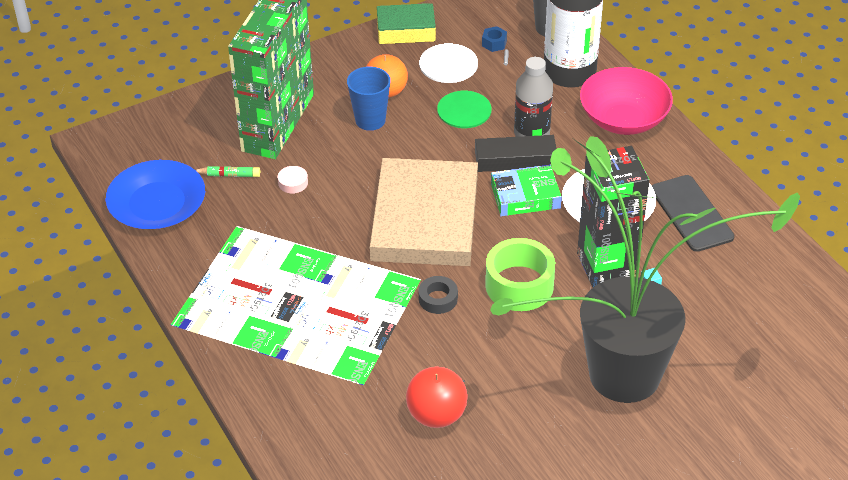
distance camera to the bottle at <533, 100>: 242 cm
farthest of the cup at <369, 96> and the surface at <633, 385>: the cup at <369, 96>
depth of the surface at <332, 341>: 221 cm
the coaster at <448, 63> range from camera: 262 cm
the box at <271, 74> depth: 236 cm
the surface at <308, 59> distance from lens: 251 cm
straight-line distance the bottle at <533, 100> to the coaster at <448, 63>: 25 cm
